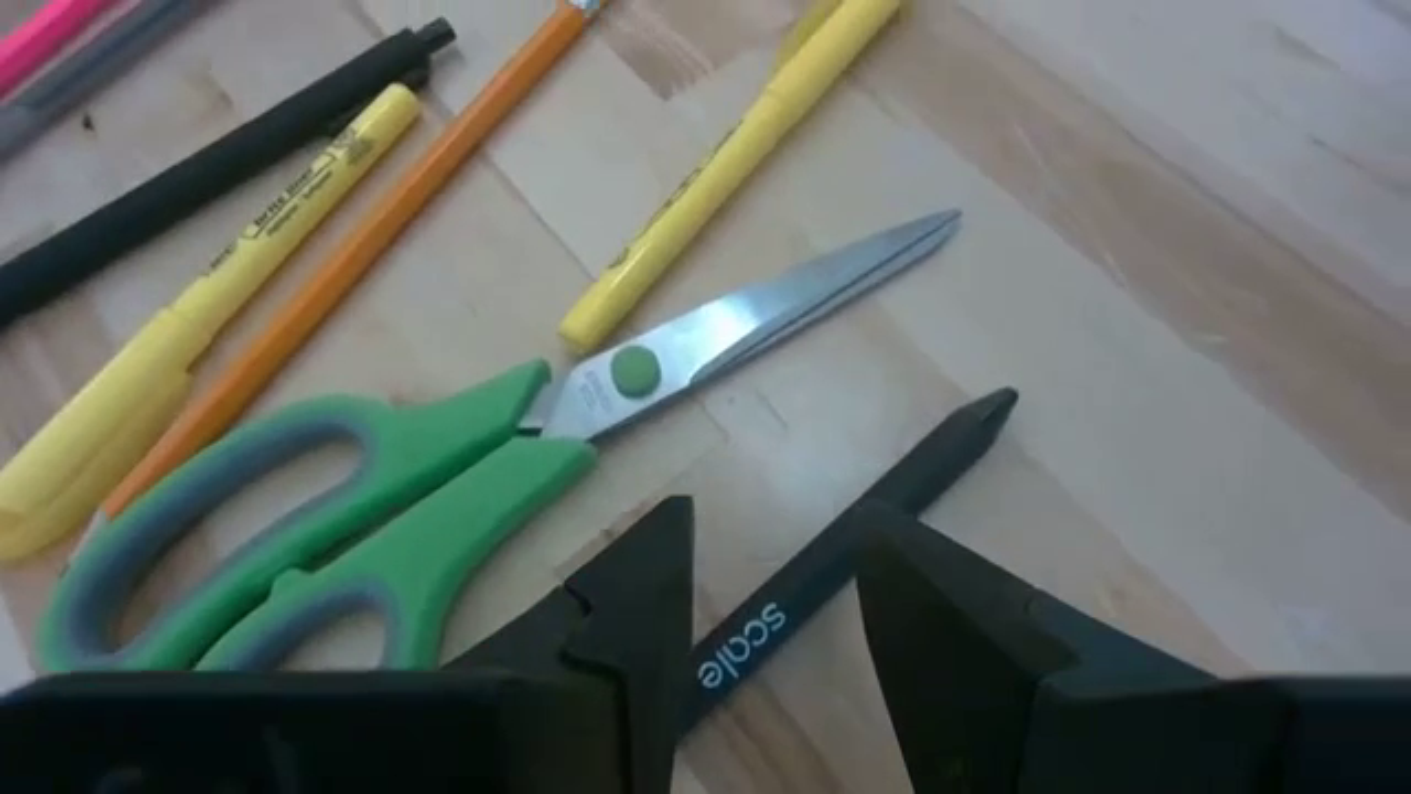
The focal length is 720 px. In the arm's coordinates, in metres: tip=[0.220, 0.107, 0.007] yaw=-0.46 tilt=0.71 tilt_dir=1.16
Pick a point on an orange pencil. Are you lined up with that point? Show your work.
Orange pencil: at (223, 404)
Going straight down, the gripper lands at: (769, 553)
Gap right in the picture ~ -0.115 m
Gap up in the picture ~ 0.031 m
Picture right, in the arm's axes = (cos(yaw), sin(yaw)) = (cos(-0.46), sin(-0.46)) = (0.896, -0.444)
Picture up, in the arm's axes = (-sin(yaw), cos(yaw)) = (0.444, 0.896)
Move = gap right * picture right + gap up * picture up = -0.115 * (0.896, -0.444) + 0.031 * (0.444, 0.896) = (-0.089, 0.079) m
Goal = tip + move = (0.220, 0.107) + (-0.089, 0.079) = (0.131, 0.186) m
Length of the move = sqrt((-0.089)**2 + 0.079**2) = 0.119 m
Lined up (within 0.02 m)? 0.119 >= 0.02, so no
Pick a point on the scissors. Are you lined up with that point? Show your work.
Scissors: at (472, 459)
Going straight down, the gripper lands at: (769, 553)
Gap right in the picture ~ -0.058 m
Gap up in the picture ~ 0.018 m
Picture right, in the arm's axes = (cos(yaw), sin(yaw)) = (cos(-0.46), sin(-0.46)) = (0.896, -0.444)
Picture up, in the arm's axes = (-sin(yaw), cos(yaw)) = (0.444, 0.896)
Move = gap right * picture right + gap up * picture up = -0.058 * (0.896, -0.444) + 0.018 * (0.444, 0.896) = (-0.044, 0.042) m
Goal = tip + move = (0.220, 0.107) + (-0.044, 0.042) = (0.176, 0.149) m
Length of the move = sqrt((-0.044)**2 + 0.042**2) = 0.061 m
Lined up (within 0.02 m)? 0.061 >= 0.02, so no
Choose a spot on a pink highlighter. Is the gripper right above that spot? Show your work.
Pink highlighter: at (36, 40)
Going straight down, the gripper lands at: (769, 553)
Gap right in the picture ~ -0.197 m
Gap up in the picture ~ 0.141 m
Picture right, in the arm's axes = (cos(yaw), sin(yaw)) = (cos(-0.46), sin(-0.46)) = (0.896, -0.444)
Picture up, in the arm's axes = (-sin(yaw), cos(yaw)) = (0.444, 0.896)
Move = gap right * picture right + gap up * picture up = -0.197 * (0.896, -0.444) + 0.141 * (0.444, 0.896) = (-0.114, 0.214) m
Goal = tip + move = (0.220, 0.107) + (-0.114, 0.214) = (0.106, 0.321) m
Length of the move = sqrt((-0.114)**2 + 0.214**2) = 0.242 m
Lined up (within 0.02 m)? 0.242 >= 0.02, so no
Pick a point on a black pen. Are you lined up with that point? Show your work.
Black pen: at (51, 267)
Going straight down, the gripper lands at: (769, 553)
Gap right in the picture ~ -0.163 m
Gap up in the picture ~ 0.065 m
Picture right, in the arm's axes = (cos(yaw), sin(yaw)) = (cos(-0.46), sin(-0.46)) = (0.896, -0.444)
Picture up, in the arm's axes = (-sin(yaw), cos(yaw)) = (0.444, 0.896)
Move = gap right * picture right + gap up * picture up = -0.163 * (0.896, -0.444) + 0.065 * (0.444, 0.896) = (-0.117, 0.131) m
Goal = tip + move = (0.220, 0.107) + (-0.117, 0.131) = (0.103, 0.238) m
Length of the move = sqrt((-0.117)**2 + 0.131**2) = 0.176 m
Lined up (within 0.02 m)? 0.176 >= 0.02, so no
